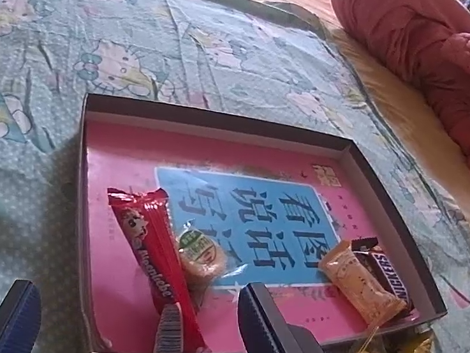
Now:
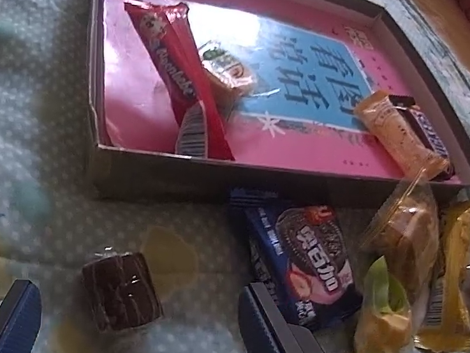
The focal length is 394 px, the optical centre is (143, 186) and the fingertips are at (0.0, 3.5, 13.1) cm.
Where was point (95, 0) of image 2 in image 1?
[80, 177]
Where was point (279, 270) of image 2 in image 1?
out of view
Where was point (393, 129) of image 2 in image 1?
[354, 280]
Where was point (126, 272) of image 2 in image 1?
out of view
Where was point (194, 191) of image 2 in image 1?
out of view
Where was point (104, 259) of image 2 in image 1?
out of view
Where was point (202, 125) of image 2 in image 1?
[178, 323]
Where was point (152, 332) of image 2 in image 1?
out of view
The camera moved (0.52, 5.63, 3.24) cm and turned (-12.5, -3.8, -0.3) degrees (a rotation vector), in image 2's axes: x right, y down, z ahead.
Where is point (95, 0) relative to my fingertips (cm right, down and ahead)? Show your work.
Same point in image 1: (80, 177)
Lens distortion: too large to triangulate
Depth by eye ≈ 22.5 cm
Right of the camera ≈ -3.0 cm
Down from the camera ≈ -11.6 cm
From the fingertips = (right, down, depth) - fingertips = (-3.0, -11.6, 22.5) - (0.0, 3.5, 13.1) = (-3.0, -15.1, 9.4) cm
Is that point where the fingertips would close? no
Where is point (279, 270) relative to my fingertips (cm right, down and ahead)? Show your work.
Same point in image 1: out of view, so can't triangulate
Depth by eye ≈ 16.3 cm
Right of the camera ≈ 6.0 cm
Down from the camera ≈ 3.7 cm
From the fingertips = (right, down, depth) - fingertips = (6.0, 3.7, 16.3) - (0.0, 3.5, 13.1) = (6.0, 0.2, 3.2) cm
Is that point where the fingertips would close? no
